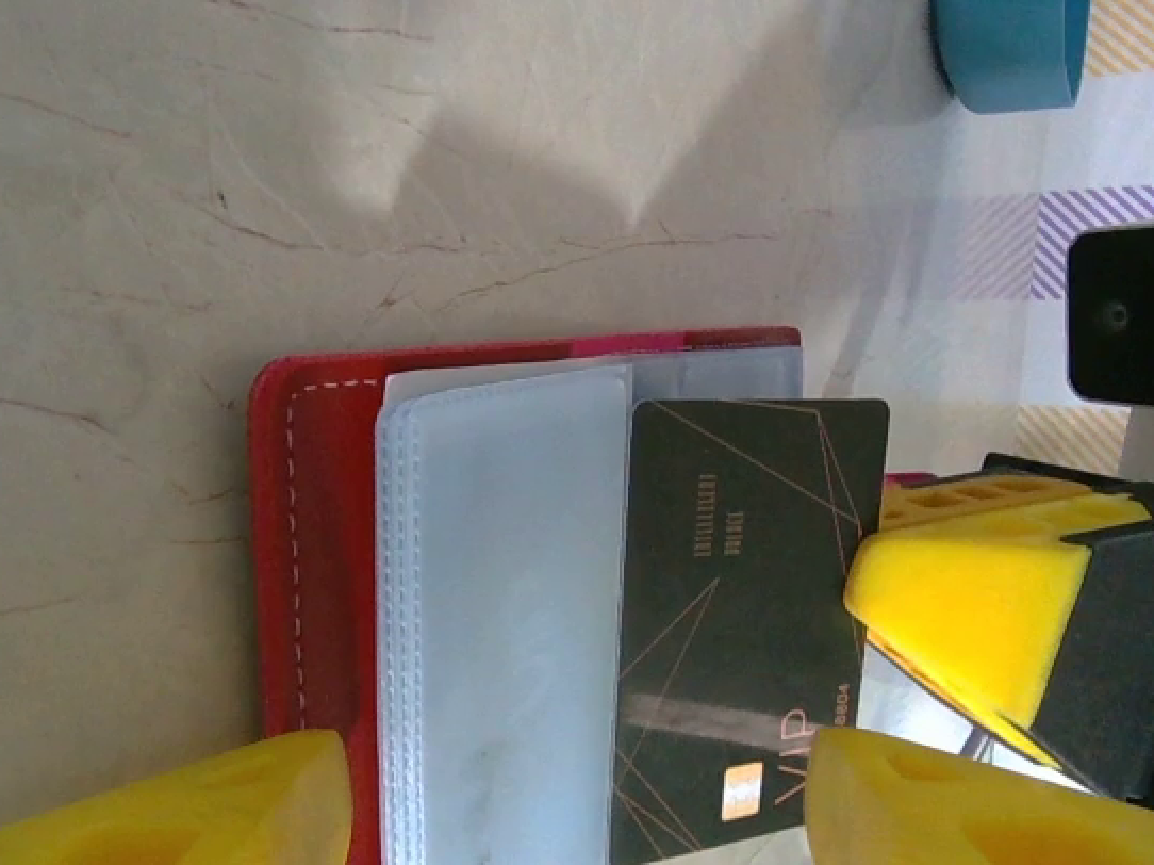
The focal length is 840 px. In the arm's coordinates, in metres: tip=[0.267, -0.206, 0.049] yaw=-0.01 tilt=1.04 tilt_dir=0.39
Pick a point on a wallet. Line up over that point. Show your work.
Wallet: pixel (316, 586)
Where the gripper would land: (439, 734)
Offset right in the picture ≈ -0.015 m
Offset up in the picture ≈ 0.022 m
Picture right, in the arm's axes = (cos(yaw), sin(yaw)) = (cos(-0.01), sin(-0.01)) = (1.000, -0.010)
Picture up, in the arm's axes = (-sin(yaw), cos(yaw)) = (0.010, 1.000)
Move = offset right × picture right + offset up × picture up = -0.015 × (1.000, -0.010) + 0.022 × (0.010, 1.000) = (-0.015, 0.022) m
Target = tip + move = (0.267, -0.206) + (-0.015, 0.022) = (0.252, -0.184) m
Distance to move = √((-0.015)² + 0.022²) = 0.027 m
Lined up before the move (within 0.02 m)? 0.027 ≥ 0.02, so no
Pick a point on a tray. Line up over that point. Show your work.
Tray: pixel (1008, 18)
Where the gripper would land: (439, 734)
Offset right in the picture ≈ 0.266 m
Offset up in the picture ≈ 0.167 m
Picture right, in the arm's axes = (cos(yaw), sin(yaw)) = (cos(-0.01), sin(-0.01)) = (1.000, -0.010)
Picture up, in the arm's axes = (-sin(yaw), cos(yaw)) = (0.010, 1.000)
Move = offset right × picture right + offset up × picture up = 0.266 × (1.000, -0.010) + 0.167 × (0.010, 1.000) = (0.268, 0.164) m
Target = tip + move = (0.267, -0.206) + (0.268, 0.164) = (0.535, -0.042) m
Distance to move = √(0.268² + 0.164²) = 0.314 m
Lined up before the move (within 0.02 m)? 0.314 ≥ 0.02, so no
